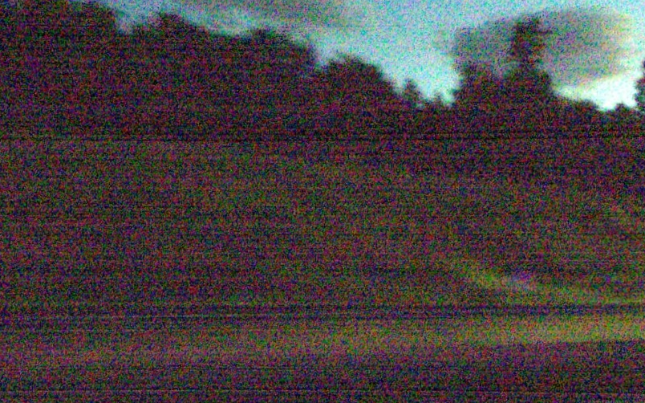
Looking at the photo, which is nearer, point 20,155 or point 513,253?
point 20,155

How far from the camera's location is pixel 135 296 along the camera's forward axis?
2434 cm

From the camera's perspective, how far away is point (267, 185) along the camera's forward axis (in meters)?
35.1

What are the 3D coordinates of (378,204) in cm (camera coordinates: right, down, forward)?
(259, 17, 3837)

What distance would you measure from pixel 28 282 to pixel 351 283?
11.9m

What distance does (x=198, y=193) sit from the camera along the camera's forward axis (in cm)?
3268

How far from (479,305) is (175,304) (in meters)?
11.0

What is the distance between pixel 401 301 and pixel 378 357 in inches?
880

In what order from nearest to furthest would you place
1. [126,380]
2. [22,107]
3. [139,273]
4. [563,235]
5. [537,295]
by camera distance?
[126,380]
[139,273]
[537,295]
[563,235]
[22,107]

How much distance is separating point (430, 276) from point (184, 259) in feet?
34.7

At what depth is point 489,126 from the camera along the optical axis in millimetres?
80963

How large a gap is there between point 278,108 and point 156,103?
43.8 feet

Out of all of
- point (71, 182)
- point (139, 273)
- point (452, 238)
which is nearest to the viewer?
point (139, 273)

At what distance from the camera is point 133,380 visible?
14.2ft

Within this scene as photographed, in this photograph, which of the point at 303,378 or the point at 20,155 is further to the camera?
the point at 20,155

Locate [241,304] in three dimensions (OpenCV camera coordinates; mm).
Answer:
(-2449, 2962, 23276)

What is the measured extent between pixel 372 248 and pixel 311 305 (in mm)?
9658

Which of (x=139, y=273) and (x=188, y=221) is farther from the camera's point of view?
(x=188, y=221)

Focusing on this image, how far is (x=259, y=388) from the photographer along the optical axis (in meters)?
4.74

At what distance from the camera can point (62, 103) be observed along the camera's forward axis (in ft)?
226

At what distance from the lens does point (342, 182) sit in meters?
38.9

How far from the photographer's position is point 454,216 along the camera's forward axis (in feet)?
134

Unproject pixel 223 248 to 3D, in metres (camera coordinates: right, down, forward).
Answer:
(-3.74, 1.67, 29.23)
